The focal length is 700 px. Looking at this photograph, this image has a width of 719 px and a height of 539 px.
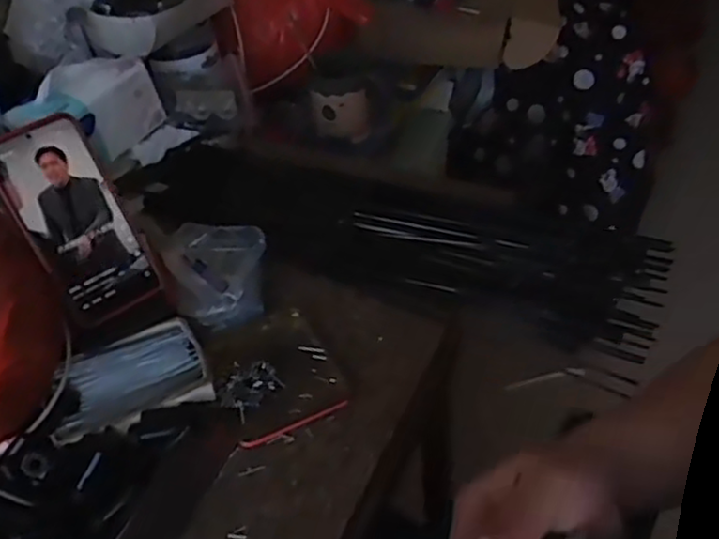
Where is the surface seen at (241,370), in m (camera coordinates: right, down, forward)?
(-0.101, 0.087, 0.605)

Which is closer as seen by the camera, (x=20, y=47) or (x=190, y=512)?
(x=190, y=512)

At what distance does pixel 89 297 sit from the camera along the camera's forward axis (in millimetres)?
583

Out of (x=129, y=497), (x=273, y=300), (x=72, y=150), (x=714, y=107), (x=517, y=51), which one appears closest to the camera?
(x=129, y=497)

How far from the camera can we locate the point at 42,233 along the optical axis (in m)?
0.564

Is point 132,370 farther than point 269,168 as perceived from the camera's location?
No

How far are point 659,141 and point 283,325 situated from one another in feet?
3.365

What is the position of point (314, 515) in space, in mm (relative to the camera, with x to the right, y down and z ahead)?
(-32, 179, 513)

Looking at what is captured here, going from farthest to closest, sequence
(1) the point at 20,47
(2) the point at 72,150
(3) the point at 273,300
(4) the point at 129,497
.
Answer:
(1) the point at 20,47
(3) the point at 273,300
(2) the point at 72,150
(4) the point at 129,497

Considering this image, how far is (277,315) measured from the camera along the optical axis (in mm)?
660

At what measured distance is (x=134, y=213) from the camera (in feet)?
2.571

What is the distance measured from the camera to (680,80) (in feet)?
4.293

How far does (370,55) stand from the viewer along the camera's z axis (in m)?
1.100

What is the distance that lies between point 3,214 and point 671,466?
514 mm

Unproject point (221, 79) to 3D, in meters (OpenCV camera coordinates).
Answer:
(-0.179, -0.245, 0.909)

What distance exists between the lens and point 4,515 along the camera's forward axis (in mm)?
496

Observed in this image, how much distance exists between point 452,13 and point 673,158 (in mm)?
605

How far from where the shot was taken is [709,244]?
146.4 centimetres

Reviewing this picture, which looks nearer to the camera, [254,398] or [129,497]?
[129,497]

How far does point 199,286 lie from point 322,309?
4.57 inches

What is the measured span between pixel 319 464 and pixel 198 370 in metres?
0.129

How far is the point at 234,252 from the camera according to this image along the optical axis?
27.76 inches

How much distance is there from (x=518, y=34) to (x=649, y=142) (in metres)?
0.475
